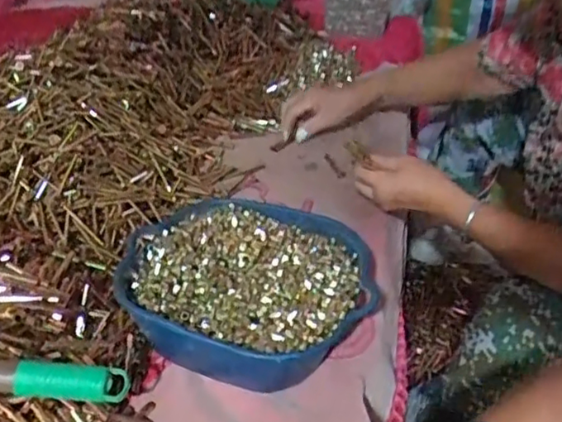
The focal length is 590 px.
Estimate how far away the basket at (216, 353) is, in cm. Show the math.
Endpoints: (114, 294), (382, 296)
Real size ≈ 26.8 cm
Size in pixels = √((382 - 114)² + (296 - 294)²) = 268 px
Depth = focal length × real size / size in pixels = 590 × 26.8 / 268 = 59.0 cm
